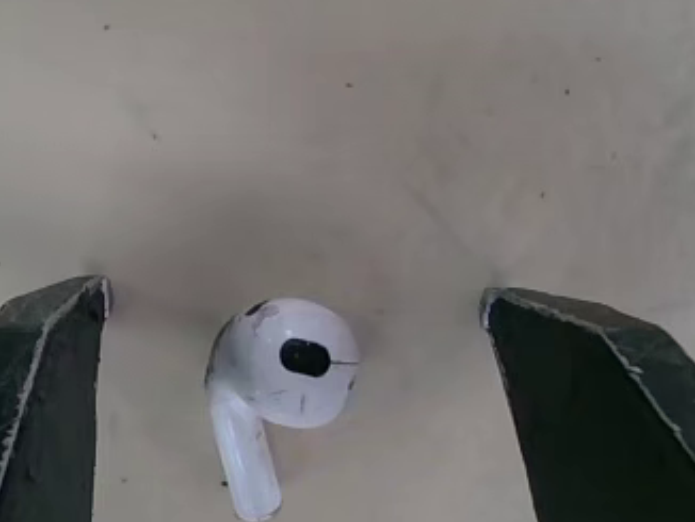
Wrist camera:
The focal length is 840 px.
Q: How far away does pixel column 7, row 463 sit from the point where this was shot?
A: approximately 6.4 cm
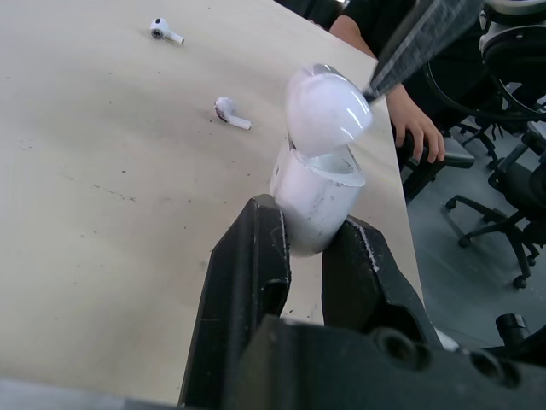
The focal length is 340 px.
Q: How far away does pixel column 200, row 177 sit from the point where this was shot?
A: approximately 20.4 cm
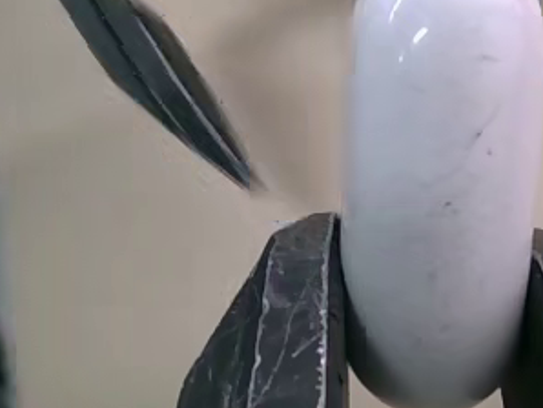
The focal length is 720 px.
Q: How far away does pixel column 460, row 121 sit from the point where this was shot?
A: approximately 6.6 cm
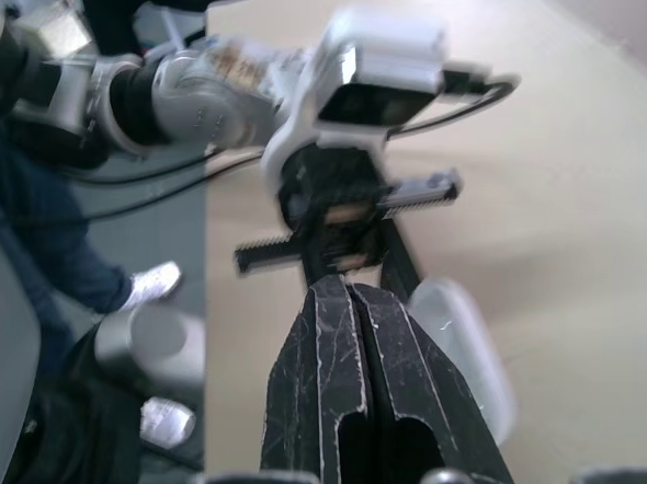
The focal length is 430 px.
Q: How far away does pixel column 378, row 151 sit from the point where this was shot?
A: approximately 19.9 cm
